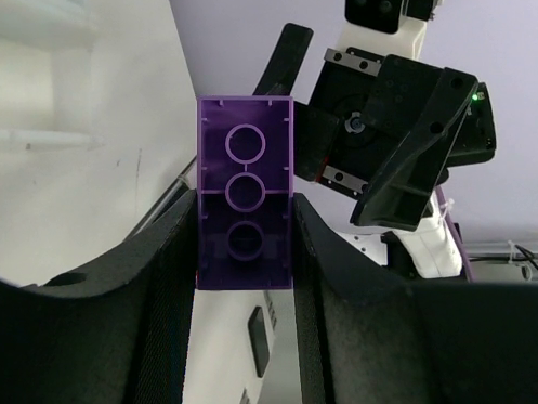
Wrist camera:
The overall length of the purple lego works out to 6.1cm.
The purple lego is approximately 2.9cm in width.
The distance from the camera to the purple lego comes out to 13.6cm.
